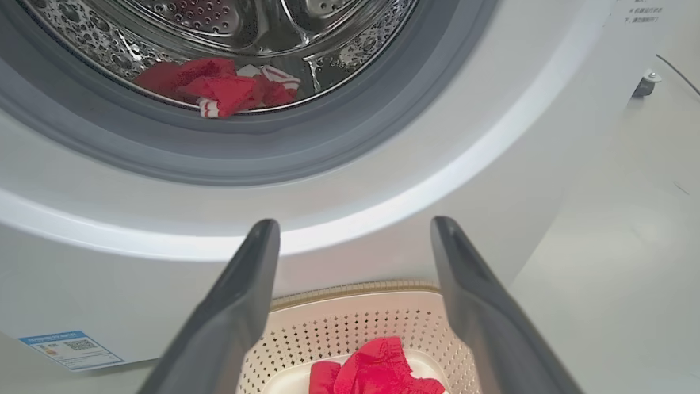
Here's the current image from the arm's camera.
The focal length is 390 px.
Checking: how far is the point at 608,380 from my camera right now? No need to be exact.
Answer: ~48 centimetres
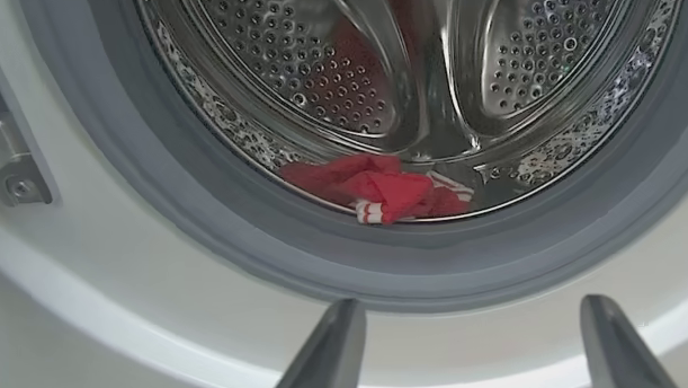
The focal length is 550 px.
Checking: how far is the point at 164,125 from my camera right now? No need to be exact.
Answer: ~28 centimetres
